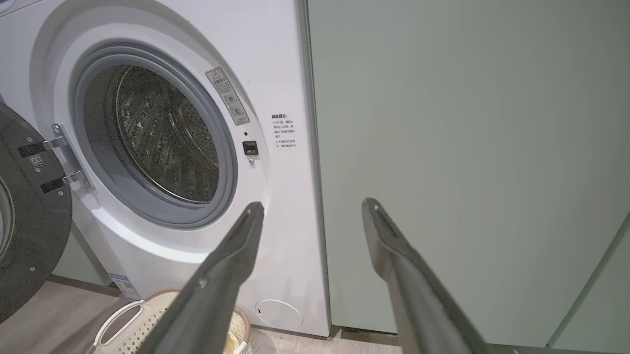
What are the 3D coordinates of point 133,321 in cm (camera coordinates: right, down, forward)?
(-39.1, 31.9, 50.8)

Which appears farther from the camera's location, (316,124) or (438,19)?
(316,124)

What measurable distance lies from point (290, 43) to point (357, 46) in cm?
7.7

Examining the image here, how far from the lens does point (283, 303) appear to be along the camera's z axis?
506mm

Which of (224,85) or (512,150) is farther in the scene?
(224,85)

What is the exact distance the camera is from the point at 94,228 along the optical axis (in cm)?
53.6

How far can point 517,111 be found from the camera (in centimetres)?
26.6

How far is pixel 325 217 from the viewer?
380mm

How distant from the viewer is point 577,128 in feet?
0.856

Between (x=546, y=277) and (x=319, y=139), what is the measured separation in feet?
1.348

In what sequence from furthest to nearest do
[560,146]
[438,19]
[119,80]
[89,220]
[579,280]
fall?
[89,220] > [119,80] > [579,280] > [560,146] > [438,19]

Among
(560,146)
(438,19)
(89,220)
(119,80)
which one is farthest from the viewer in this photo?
(89,220)

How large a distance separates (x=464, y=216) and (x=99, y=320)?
96.2cm

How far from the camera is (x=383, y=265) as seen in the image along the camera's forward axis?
0.082 metres

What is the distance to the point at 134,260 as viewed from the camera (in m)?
0.561

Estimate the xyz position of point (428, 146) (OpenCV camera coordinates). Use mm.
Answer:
(146, -37, 301)

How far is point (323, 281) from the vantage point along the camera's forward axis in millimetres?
451

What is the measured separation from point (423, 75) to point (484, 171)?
148mm

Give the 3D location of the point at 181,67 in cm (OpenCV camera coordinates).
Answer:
(-18.7, -15.4, 33.9)

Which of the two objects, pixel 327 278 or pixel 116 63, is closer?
pixel 116 63

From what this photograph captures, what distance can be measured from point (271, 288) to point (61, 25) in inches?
22.27

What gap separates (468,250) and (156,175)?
641mm

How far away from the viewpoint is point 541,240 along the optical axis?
33.0 cm
